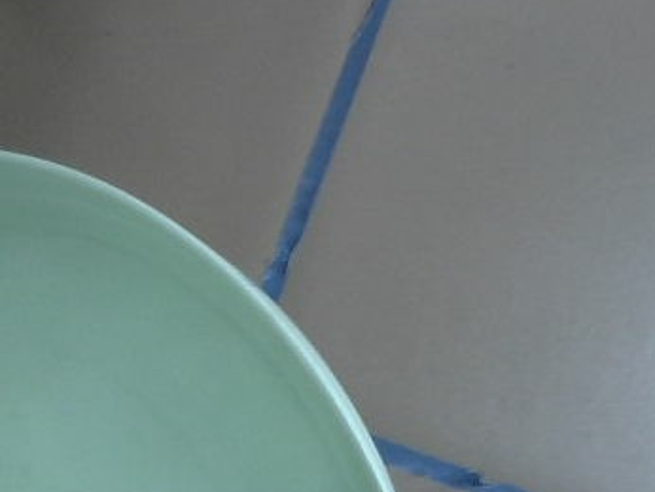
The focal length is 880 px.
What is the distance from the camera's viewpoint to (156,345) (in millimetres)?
189

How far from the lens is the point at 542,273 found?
0.443 m

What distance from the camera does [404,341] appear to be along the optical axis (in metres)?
0.411

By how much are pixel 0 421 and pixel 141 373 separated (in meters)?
0.035

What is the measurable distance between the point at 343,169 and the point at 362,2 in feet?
0.259

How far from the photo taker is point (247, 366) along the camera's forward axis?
0.595ft

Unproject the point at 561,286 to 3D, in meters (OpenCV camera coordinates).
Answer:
(0.120, 0.021, 0.447)

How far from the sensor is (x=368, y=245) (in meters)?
0.404

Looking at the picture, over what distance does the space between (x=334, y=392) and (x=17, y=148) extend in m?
0.219

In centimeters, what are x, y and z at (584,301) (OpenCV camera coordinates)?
(13.3, 2.9, 45.2)

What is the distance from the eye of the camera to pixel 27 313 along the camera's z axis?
0.196m

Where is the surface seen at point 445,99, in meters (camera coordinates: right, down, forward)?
(0.057, -0.071, 0.421)

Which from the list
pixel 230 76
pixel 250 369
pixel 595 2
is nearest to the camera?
pixel 250 369

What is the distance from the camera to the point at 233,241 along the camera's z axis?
0.380m

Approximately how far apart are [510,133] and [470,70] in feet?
0.123

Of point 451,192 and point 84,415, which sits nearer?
point 84,415

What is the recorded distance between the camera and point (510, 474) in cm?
43.3

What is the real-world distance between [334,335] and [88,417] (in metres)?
0.210

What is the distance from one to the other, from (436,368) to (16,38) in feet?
0.766

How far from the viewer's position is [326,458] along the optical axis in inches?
6.96

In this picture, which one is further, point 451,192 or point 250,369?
point 451,192

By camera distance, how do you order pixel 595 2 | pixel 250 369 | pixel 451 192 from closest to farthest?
pixel 250 369
pixel 451 192
pixel 595 2
